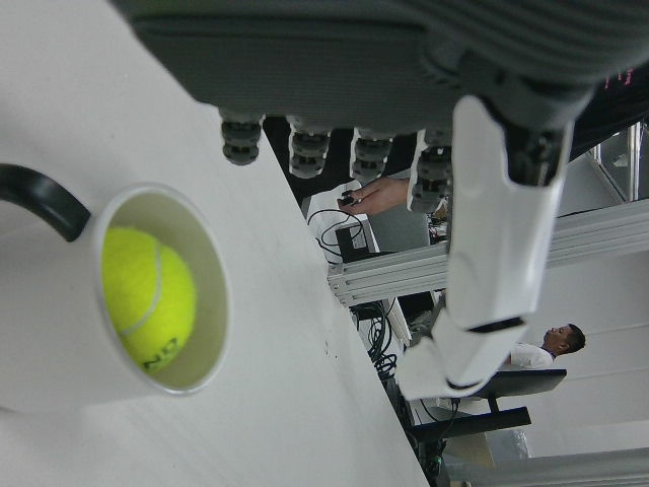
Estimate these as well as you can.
Tell me how far into the scene the cup at pixel (x=60, y=344) sits, measured from the camera.
A: 34.4 cm B: 16.7 cm
Answer:
B
distance from camera to the ball at pixel (x=147, y=299)?
A: 7.0 cm B: 4.1 cm C: 12.0 cm D: 20.4 cm
Answer:
D
Point (x=304, y=62) or point (x=118, y=182), farther from camera?
A: point (x=304, y=62) B: point (x=118, y=182)
Answer:
B
Tell me the distance from the viewpoint to point (x=10, y=341).
A: 17.4 cm B: 33.3 cm
Answer:
A
